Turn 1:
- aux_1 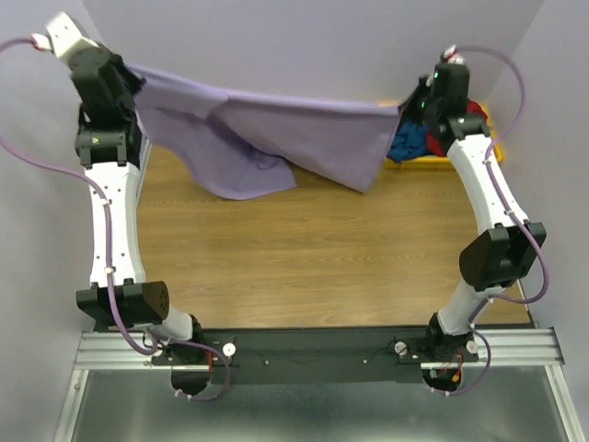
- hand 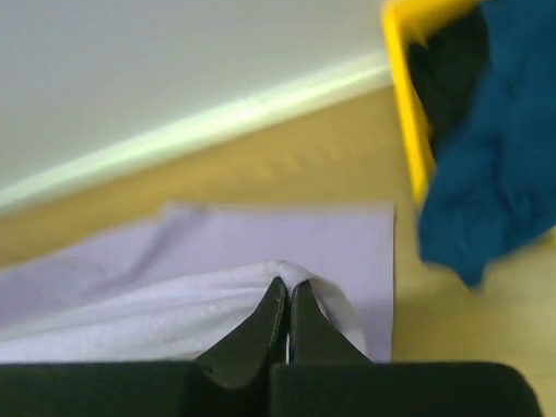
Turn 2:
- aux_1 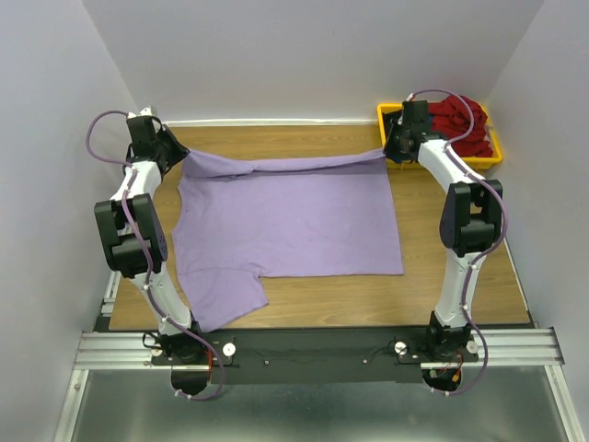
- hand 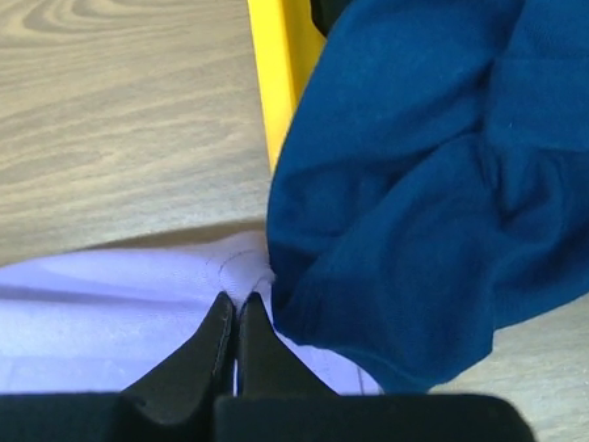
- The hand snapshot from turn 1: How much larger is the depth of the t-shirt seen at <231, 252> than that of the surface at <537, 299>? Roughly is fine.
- 0.16 m
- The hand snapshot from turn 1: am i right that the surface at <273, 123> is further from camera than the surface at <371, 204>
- Yes
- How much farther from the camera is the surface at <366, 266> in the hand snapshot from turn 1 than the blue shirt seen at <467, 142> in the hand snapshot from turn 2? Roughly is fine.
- 0.28 m
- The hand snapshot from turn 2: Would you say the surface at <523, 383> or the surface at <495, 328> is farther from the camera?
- The surface at <523, 383>
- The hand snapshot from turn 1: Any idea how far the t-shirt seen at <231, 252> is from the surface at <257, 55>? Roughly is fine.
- 0.22 m
